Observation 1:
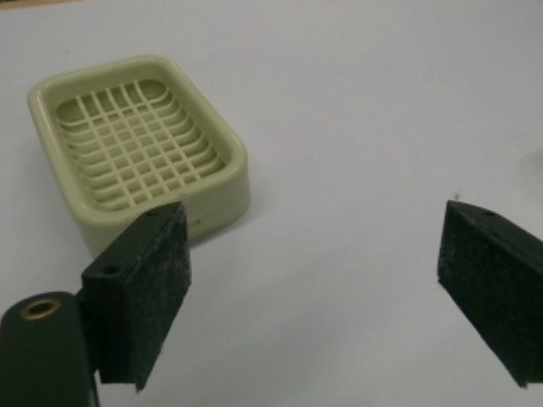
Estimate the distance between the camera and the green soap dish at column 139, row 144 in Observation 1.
About 20.0 centimeters
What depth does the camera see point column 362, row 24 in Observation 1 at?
About 35.3 centimeters
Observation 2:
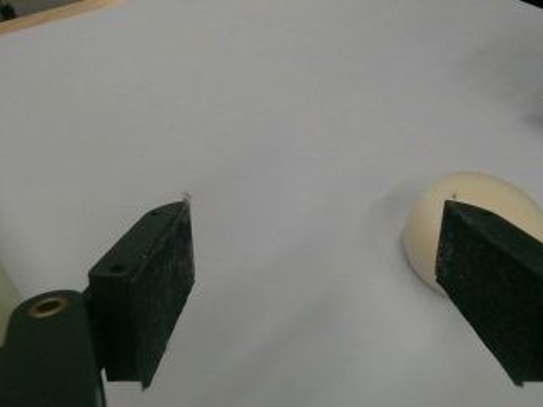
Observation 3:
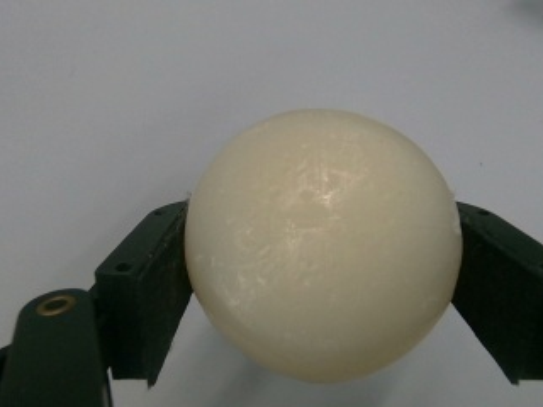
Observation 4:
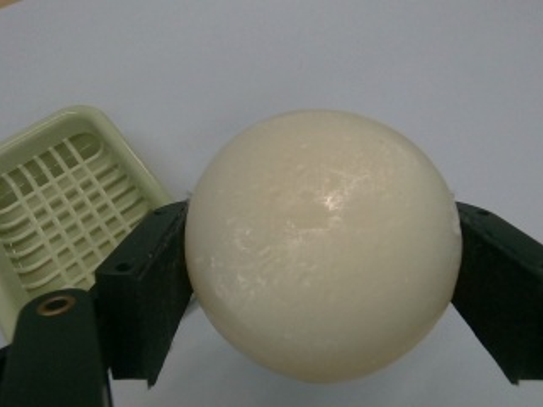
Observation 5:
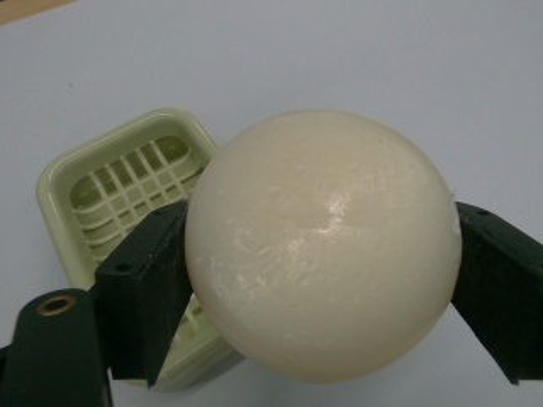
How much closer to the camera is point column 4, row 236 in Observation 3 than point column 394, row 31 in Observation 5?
10.0 centimeters
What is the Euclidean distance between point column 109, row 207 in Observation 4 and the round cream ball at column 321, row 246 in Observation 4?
About 14.8 centimeters
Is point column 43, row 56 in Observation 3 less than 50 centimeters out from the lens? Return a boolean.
True
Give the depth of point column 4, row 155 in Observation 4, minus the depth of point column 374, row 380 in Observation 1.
4.1 centimeters
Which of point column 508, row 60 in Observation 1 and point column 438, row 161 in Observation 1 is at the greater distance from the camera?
Point column 508, row 60 in Observation 1
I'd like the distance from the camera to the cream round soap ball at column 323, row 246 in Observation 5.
About 7.0 centimeters
